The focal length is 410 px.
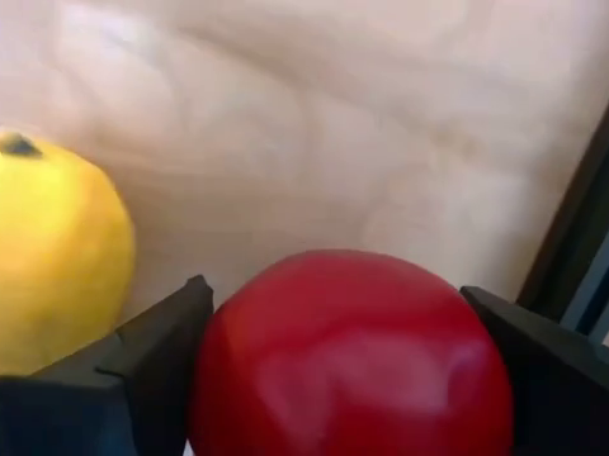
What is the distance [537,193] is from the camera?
0.425 ft

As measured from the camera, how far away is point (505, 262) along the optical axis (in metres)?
0.137

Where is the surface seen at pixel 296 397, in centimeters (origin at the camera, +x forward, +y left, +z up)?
(6.3, 0.1, -2.6)

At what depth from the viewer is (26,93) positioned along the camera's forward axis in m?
0.105

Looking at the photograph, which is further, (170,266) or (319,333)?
(170,266)

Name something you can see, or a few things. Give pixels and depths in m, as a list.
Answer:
- tomato [352, 348]: 0.065 m

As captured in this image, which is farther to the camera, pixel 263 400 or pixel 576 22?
pixel 576 22

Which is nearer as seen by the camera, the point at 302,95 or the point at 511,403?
the point at 511,403

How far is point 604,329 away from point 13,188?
0.168 metres

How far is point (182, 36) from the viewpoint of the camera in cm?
10.4

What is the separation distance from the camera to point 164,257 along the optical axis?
12.4 cm

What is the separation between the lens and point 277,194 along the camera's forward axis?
121 mm

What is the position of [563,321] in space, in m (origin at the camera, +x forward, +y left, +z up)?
(0.128, -0.082, -0.030)

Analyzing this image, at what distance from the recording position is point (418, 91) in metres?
0.115

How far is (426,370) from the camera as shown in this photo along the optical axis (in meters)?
0.065

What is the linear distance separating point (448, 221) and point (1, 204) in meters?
0.116

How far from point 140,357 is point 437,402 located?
0.155 feet

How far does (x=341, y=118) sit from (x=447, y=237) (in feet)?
0.169
